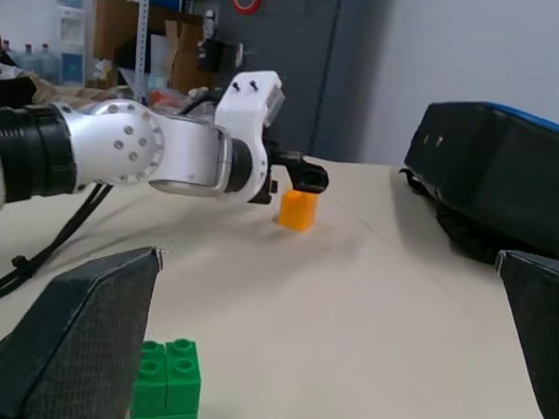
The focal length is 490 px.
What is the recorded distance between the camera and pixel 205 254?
44.3cm

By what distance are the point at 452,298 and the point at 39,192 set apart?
1.164 ft

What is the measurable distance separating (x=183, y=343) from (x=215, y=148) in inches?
7.11

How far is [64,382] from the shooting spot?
0.202 ft

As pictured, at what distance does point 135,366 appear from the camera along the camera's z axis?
88mm

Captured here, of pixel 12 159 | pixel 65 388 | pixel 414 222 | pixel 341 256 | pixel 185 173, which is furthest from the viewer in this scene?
pixel 414 222

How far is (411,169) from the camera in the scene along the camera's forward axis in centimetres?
71.8

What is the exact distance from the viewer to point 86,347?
0.222 ft

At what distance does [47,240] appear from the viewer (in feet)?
1.37

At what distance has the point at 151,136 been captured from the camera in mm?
345

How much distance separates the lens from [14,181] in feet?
0.97

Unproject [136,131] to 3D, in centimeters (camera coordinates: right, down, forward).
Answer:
(-9.7, -5.3, 33.7)

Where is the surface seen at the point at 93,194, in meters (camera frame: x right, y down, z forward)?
(-0.177, -0.015, 0.473)

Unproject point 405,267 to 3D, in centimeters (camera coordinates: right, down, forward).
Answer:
(13.0, 6.0, 49.4)

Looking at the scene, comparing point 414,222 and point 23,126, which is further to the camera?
point 414,222

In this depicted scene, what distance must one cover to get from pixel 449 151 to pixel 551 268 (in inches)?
19.46

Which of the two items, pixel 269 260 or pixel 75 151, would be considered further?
pixel 269 260

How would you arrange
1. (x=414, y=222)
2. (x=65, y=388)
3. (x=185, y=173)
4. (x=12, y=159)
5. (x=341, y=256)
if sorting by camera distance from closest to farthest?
(x=65, y=388), (x=12, y=159), (x=185, y=173), (x=341, y=256), (x=414, y=222)

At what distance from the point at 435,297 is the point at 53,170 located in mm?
334

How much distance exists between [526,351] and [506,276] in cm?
1.5

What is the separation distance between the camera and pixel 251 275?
0.42m

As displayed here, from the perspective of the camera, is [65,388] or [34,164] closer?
[65,388]
